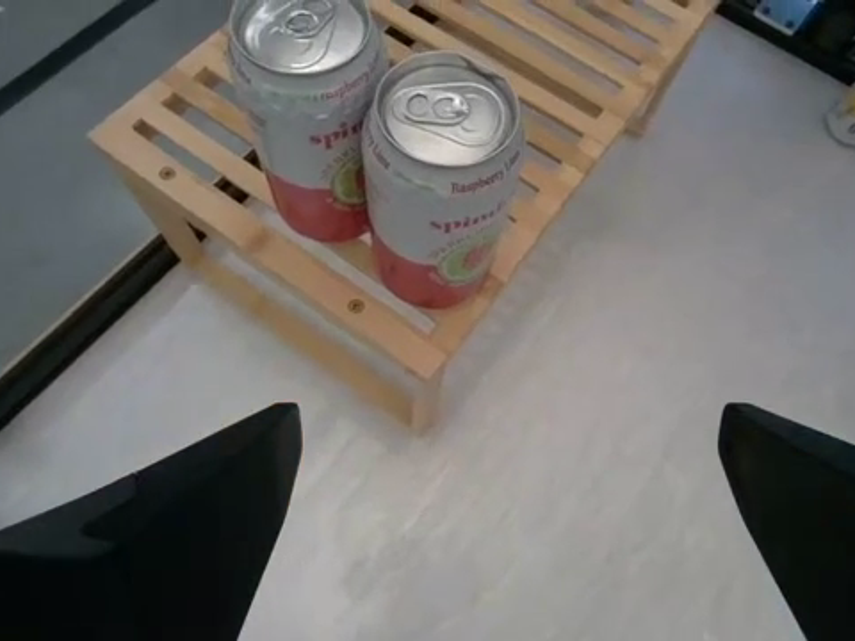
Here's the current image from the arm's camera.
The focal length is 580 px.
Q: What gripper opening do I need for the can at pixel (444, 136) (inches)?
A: 2.3 in.
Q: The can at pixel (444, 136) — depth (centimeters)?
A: 20.9 cm.
